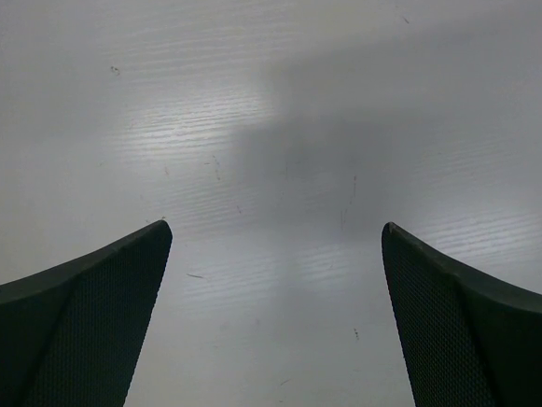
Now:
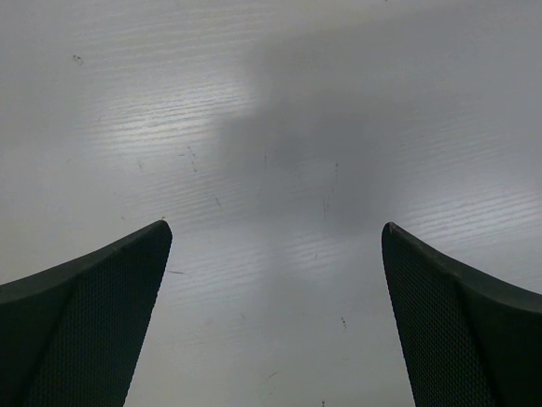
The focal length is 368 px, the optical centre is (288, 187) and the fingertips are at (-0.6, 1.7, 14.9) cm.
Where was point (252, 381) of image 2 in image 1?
[264, 388]
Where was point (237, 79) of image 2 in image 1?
[262, 93]
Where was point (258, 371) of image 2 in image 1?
[270, 379]
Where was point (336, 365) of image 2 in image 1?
[347, 375]
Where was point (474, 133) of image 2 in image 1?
[490, 152]
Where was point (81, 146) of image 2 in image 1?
[113, 151]
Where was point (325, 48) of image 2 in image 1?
[346, 66]
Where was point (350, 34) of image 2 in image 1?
[371, 54]
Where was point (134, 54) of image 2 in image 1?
[167, 67]
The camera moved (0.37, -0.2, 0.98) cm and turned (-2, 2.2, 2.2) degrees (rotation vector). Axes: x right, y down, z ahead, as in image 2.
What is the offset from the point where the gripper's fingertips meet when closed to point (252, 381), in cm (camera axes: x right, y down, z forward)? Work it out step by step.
Same point in image 1: (264, 388)
Lens distortion: small
With the camera's turn undone = (264, 388) rotated by (2, -2.2, -2.2) degrees = (258, 373)
Parallax in y = 373 - 381 = -8 px, too small to triangulate
Depth: about 32.0 cm
Right of the camera = (x - centre x) * depth / focal length = (252 - 288) * 32.0 / 368 = -3.1 cm
Down from the camera = (y - centre y) * depth / focal length = (381 - 187) * 32.0 / 368 = 16.9 cm
From the fingertips = (right, down, depth) - fingertips = (-3.1, 16.9, 32.0) - (-0.6, 1.7, 14.9) = (-2.5, 15.2, 17.1) cm
Is that point where the fingertips would close? no
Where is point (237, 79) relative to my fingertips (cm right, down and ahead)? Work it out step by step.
Same point in image 1: (262, 93)
Lens distortion: small
With the camera's turn undone = (262, 93) rotated by (2, -2.2, -2.2) degrees = (244, 80)
Parallax in x = 244 - 237 = 7 px, too small to triangulate
Depth: about 25.5 cm
Right of the camera = (x - centre x) * depth / focal length = (237 - 288) * 25.5 / 368 = -3.5 cm
Down from the camera = (y - centre y) * depth / focal length = (79 - 187) * 25.5 / 368 = -7.5 cm
From the fingertips = (right, down, depth) - fingertips = (-3.5, -7.5, 25.5) - (-0.6, 1.7, 14.9) = (-2.9, -9.2, 10.6) cm
Is that point where the fingertips would close? no
